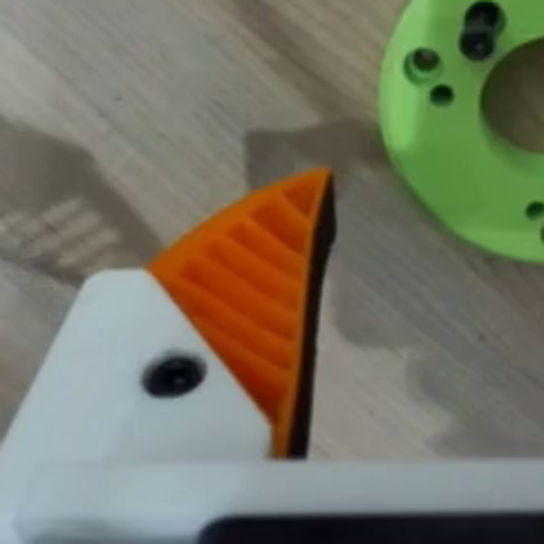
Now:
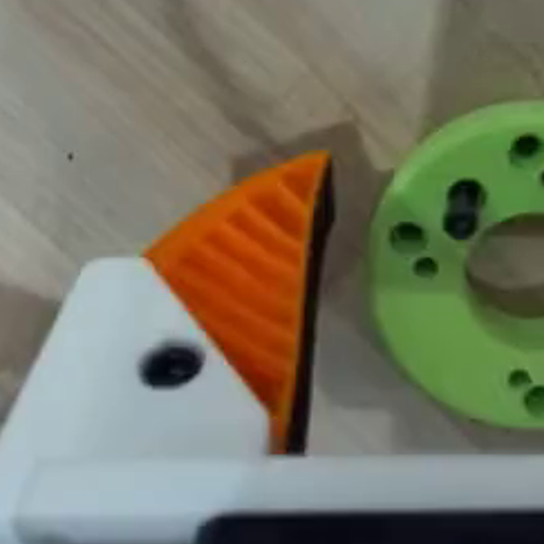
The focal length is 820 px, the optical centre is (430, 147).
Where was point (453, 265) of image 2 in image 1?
[469, 90]
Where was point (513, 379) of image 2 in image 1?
[530, 211]
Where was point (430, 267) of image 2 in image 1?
[446, 95]
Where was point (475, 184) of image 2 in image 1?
[494, 6]
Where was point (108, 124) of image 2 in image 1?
out of view
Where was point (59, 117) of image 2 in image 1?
out of view
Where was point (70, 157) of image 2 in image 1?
out of view
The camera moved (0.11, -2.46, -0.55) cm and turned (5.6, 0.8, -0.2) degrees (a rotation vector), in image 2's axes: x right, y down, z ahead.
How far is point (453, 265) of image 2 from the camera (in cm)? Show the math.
Same point in image 1: (469, 90)
Lens distortion: small
With the camera's turn undone = (469, 90) rotated by (-5.6, -0.8, 0.2) degrees = (458, 170)
Shift in y = 170 - 265 = -95 px
Pixels from centre = 170 - 147 = 23 px
Depth = (focal length * move down - pixels from centre * move ahead) / shift = (820 * (-2.46) - 23 * (-0.55)) / (-95) = (-2017.2 - (-12.65)) / (-95) = -2004.55 / (-95) = 21.1 cm
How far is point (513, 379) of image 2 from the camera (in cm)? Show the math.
Same point in image 1: (530, 211)
Lens distortion: small
With the camera's turn undone = (530, 211) rotated by (-5.6, -0.8, 0.2) degrees = (519, 293)
Shift in y = 293 - 379 = -86 px
Pixels from centre = 293 - 147 = 146 px
Depth = (focal length * move down - pixels from centre * move ahead) / shift = (820 * (-2.46) - 146 * (-0.55)) / (-86) = (-2017.2 - (-80.3)) / (-86) = -1936.9 / (-86) = 22.5 cm
